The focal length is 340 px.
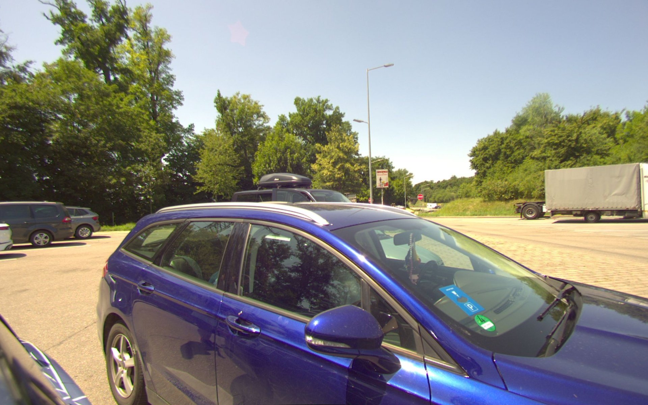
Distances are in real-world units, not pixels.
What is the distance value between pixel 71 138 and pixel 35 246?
1395 centimetres

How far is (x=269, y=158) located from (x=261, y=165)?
1.10 m

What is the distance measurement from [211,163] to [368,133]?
15.8 meters

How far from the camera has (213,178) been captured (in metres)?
32.4

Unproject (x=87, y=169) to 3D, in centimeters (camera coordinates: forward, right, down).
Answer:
(2851, -1961, -262)

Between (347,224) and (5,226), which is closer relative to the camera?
(347,224)

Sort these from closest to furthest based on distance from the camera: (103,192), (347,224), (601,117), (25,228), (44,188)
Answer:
(347,224) → (25,228) → (44,188) → (103,192) → (601,117)

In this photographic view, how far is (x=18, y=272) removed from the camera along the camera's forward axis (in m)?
7.81

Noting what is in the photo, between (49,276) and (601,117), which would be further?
(601,117)

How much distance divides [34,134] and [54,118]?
299 cm

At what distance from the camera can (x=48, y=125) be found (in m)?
26.4

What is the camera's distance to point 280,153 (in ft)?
115

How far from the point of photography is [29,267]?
8.48 metres

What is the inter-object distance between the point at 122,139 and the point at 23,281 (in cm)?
2297

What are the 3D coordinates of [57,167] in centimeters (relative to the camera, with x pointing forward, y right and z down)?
(2350, -1824, -230)

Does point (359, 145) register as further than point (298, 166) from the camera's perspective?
No

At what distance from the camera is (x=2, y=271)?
26.1ft

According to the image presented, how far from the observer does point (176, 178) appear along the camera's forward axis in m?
40.5

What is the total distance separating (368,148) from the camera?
88.2 ft

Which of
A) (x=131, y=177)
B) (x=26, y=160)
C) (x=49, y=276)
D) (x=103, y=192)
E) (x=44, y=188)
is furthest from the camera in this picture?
(x=131, y=177)

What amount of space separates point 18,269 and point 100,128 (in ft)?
76.5

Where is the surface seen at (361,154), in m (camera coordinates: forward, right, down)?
(24.55, 3.10, -3.30)

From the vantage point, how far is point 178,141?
133 feet
